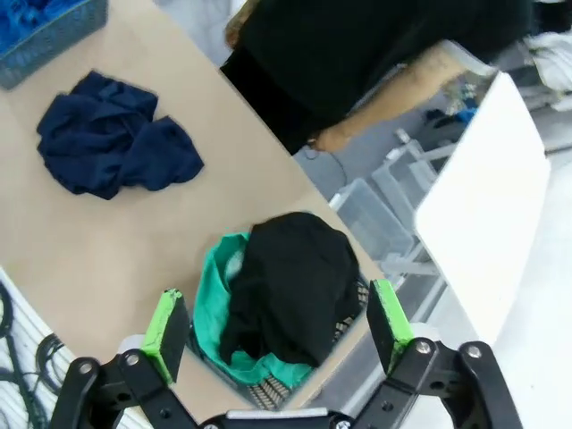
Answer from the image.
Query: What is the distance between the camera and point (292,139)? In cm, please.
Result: 90.5 centimeters
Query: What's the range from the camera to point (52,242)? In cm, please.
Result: 47.8 centimeters
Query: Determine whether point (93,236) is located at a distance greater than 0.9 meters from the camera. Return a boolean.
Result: false
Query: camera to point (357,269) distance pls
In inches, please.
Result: 22.1 inches
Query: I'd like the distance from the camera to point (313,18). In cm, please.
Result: 54.6 centimeters
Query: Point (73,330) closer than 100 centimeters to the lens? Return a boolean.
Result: true
